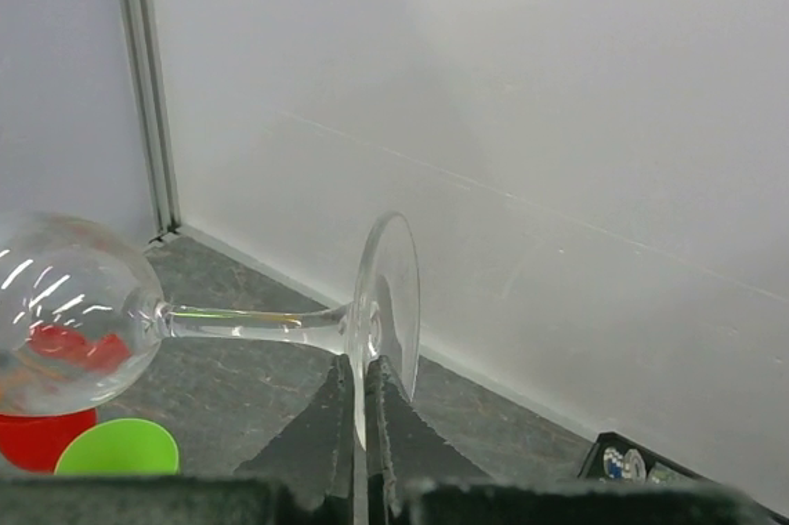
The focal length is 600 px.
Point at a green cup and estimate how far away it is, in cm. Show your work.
Location: (125, 446)
Edges: (68, 446), (177, 446)
Size in pixels = 177 - 68 = 109 px
Real size ≈ 7.7 cm
Distance from the camera = focal length × real size / size in pixels = 600 × 7.7 / 109 = 42.4 cm
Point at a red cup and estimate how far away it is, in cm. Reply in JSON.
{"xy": [32, 437], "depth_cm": 44.9}
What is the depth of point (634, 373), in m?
0.643
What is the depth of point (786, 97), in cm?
45.6
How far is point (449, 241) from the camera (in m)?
0.697
